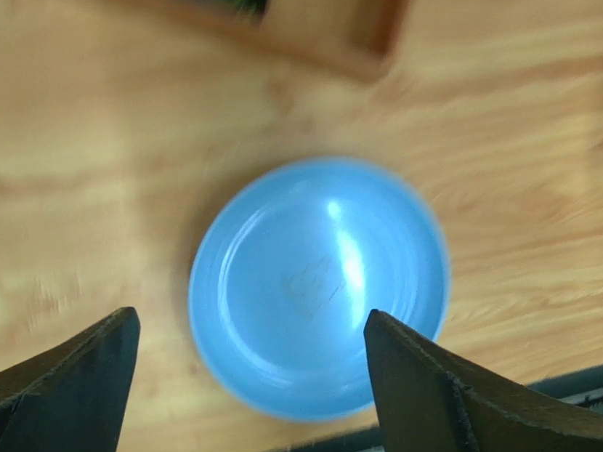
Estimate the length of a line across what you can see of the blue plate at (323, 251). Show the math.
Physical size ≈ 20.4 cm
Edges: (221, 383), (411, 189)
Size in pixels = √((411 − 221)² + (383 − 189)²) = 272 px
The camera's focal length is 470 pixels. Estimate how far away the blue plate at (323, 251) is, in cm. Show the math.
Distance = focal length × physical size / size in pixels = 470 × 20.4 / 272 = 35.2 cm
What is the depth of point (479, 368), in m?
0.09
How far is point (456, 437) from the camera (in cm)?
8.3
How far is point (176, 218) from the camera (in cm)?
35.3
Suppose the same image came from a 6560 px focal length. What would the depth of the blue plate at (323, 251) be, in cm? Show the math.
Distance = focal length × physical size / size in pixels = 6560 × 20.4 / 272 = 492.0 cm
